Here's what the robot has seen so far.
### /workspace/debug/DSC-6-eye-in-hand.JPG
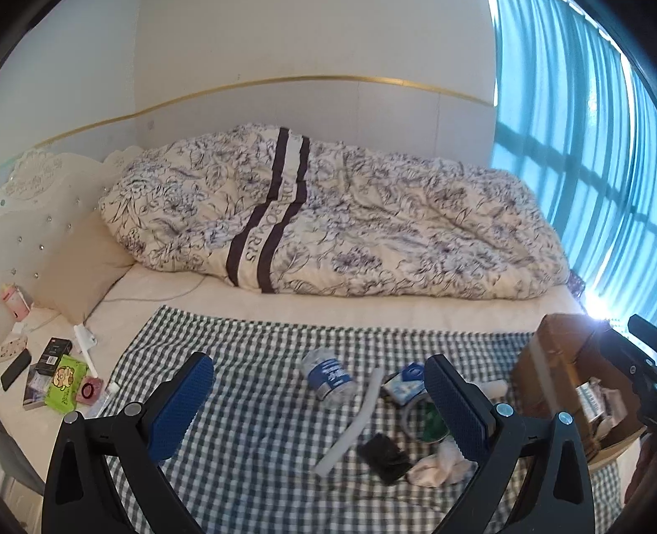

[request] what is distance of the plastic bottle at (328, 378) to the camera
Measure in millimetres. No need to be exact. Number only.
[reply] 357
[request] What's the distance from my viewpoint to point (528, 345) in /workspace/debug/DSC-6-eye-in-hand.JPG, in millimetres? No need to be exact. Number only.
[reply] 346
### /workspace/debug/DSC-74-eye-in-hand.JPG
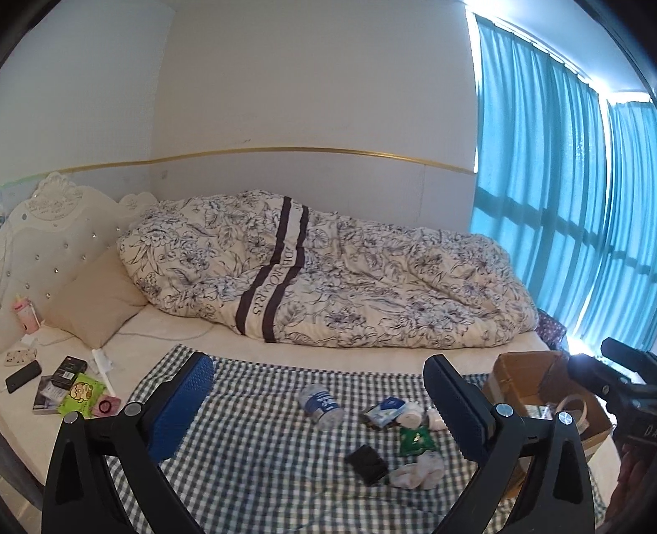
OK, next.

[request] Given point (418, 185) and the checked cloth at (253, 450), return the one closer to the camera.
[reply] checked cloth at (253, 450)
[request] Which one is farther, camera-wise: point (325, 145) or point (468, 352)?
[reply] point (325, 145)
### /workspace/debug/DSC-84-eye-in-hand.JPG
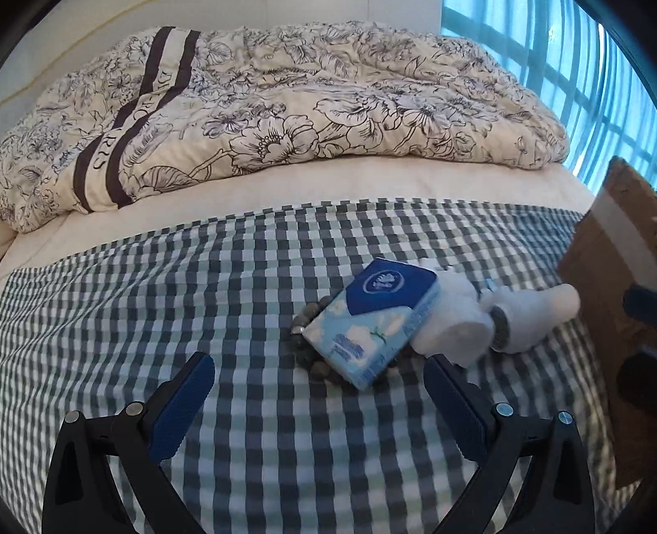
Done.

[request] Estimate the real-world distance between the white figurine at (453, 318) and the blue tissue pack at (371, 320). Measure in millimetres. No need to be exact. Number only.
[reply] 44
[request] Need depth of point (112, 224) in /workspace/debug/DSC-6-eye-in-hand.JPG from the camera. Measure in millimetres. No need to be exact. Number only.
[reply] 615
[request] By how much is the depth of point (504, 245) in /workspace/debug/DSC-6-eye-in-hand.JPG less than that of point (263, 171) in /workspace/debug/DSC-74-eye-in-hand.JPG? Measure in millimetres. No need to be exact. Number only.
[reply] 730
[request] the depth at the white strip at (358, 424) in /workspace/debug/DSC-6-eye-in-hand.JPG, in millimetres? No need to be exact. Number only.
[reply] 336
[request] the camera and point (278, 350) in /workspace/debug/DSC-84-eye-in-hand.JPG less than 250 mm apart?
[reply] yes
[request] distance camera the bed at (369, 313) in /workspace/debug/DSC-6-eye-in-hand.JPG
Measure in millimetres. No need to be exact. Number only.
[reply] 554
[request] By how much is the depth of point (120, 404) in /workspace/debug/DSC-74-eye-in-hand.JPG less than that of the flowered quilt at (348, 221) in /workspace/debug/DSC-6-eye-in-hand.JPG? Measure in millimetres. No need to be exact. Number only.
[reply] 404
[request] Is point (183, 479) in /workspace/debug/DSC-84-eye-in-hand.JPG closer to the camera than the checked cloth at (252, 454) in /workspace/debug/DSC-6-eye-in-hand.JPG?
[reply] yes
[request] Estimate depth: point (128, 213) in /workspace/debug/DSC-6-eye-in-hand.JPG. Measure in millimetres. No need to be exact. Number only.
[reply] 623
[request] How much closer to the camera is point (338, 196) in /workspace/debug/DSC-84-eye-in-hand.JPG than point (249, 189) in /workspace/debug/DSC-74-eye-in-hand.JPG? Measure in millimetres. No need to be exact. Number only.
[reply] 1113
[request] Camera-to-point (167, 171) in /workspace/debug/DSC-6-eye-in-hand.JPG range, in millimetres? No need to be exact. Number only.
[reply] 707
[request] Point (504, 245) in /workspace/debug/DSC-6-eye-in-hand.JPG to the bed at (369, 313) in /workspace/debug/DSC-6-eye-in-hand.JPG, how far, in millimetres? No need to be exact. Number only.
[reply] 461
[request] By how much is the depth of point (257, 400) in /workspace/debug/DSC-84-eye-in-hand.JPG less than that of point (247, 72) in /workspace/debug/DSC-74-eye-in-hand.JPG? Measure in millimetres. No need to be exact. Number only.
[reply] 1046
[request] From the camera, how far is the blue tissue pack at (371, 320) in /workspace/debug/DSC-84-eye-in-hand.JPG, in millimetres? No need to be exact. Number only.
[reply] 130
